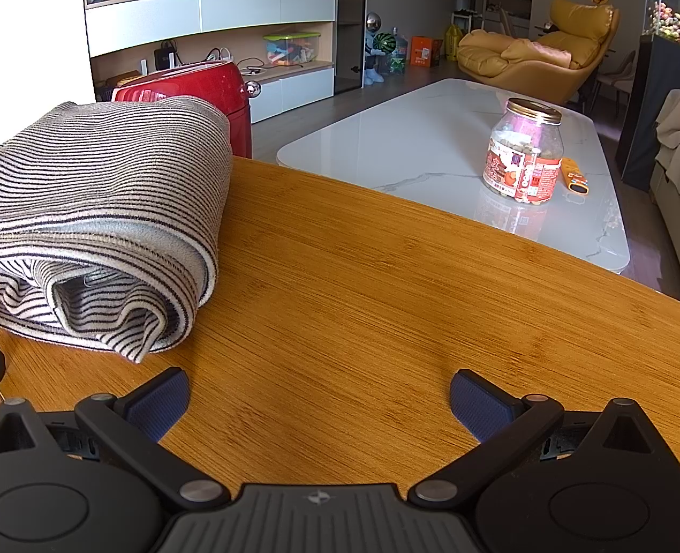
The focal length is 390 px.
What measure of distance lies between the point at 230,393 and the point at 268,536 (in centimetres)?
11.4

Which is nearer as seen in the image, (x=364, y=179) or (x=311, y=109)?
(x=364, y=179)

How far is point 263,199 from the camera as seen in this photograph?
0.929 ft

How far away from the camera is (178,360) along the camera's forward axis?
0.544 feet

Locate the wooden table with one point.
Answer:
[368,291]

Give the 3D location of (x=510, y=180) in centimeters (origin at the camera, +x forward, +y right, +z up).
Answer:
(55.1, 25.7, 14.3)

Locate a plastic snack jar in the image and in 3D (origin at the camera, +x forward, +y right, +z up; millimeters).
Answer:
[526, 157], at (523, 274, 173)

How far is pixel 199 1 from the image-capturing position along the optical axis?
1.443 m

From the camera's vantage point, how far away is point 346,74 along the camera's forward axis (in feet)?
8.904

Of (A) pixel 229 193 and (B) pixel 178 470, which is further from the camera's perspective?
(A) pixel 229 193

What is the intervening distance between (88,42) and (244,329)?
5.188ft

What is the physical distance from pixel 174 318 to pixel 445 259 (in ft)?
0.509

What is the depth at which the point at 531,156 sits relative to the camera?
1.713 feet

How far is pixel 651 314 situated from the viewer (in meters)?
0.200

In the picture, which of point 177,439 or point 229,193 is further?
point 229,193

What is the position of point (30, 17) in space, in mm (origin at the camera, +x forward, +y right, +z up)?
(853, -1065, 917)

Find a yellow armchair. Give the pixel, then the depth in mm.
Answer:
(539, 55), 1693 mm

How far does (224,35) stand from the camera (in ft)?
6.487

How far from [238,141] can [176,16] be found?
1287 millimetres

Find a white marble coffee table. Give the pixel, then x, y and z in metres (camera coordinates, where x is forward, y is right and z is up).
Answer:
[421,152], at (0.705, 0.152, 0.228)

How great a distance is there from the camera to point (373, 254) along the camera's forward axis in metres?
0.234
